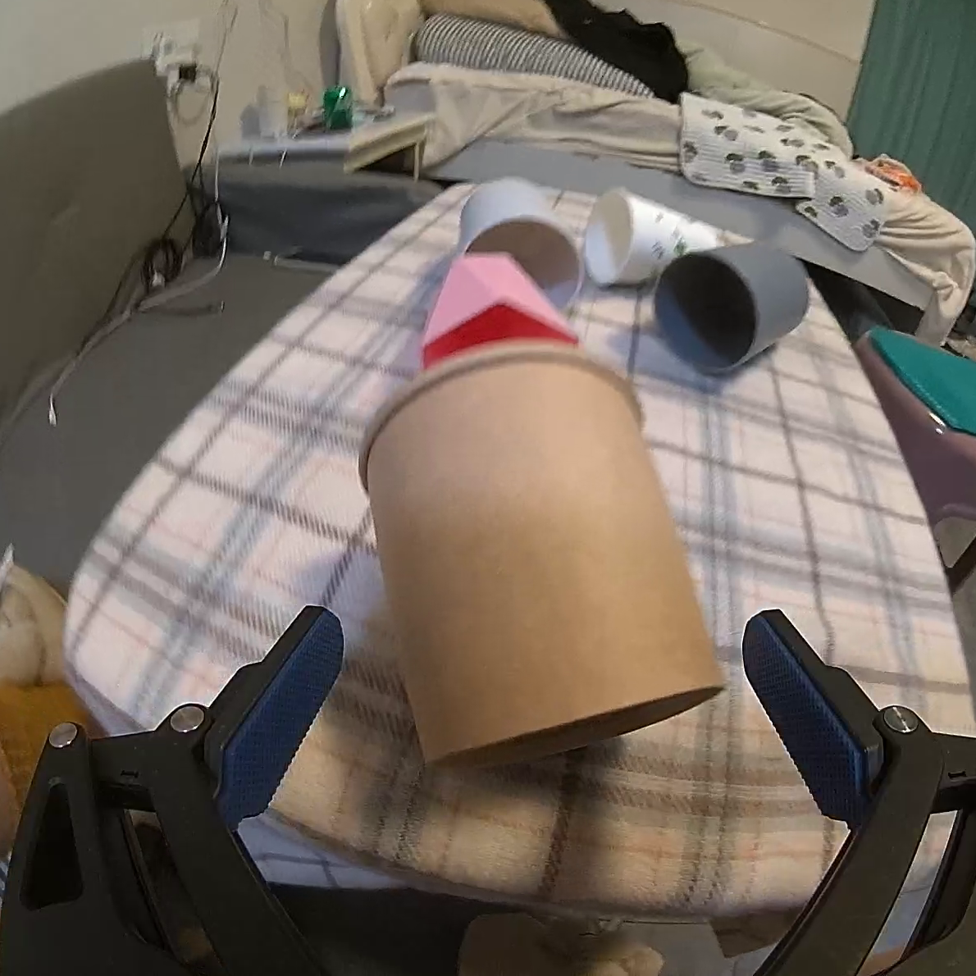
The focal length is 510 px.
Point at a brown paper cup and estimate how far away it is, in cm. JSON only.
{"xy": [535, 559], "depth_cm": 9.9}
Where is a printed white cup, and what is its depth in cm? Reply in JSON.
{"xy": [640, 239], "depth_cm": 30.6}
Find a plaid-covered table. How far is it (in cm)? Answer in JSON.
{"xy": [788, 499], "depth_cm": 22.3}
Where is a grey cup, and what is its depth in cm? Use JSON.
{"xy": [731, 307], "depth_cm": 31.0}
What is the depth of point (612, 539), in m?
0.104
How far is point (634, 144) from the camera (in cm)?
119.5
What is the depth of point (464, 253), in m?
0.254
